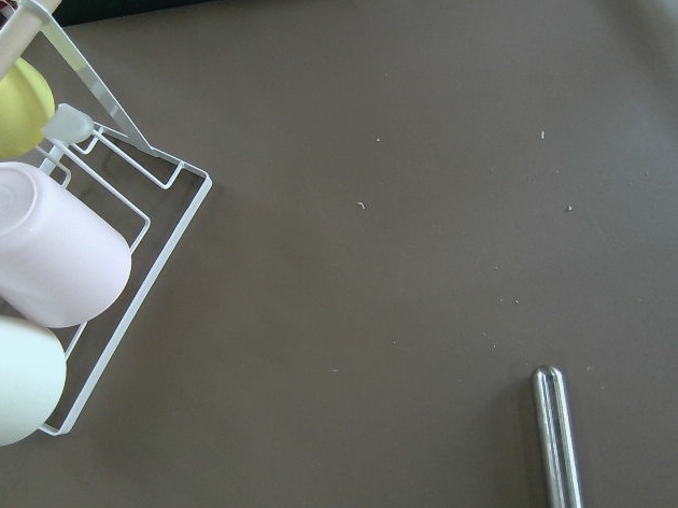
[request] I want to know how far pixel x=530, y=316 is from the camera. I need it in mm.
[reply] 401 mm.
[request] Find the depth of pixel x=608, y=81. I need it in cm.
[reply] 46.2 cm.
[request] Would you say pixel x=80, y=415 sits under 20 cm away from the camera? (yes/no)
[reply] No.
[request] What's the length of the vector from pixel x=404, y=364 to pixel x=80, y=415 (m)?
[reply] 0.247 m.
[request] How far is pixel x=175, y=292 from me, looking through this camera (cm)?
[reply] 40.0 cm.
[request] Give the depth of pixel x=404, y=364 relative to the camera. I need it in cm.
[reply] 38.8 cm.
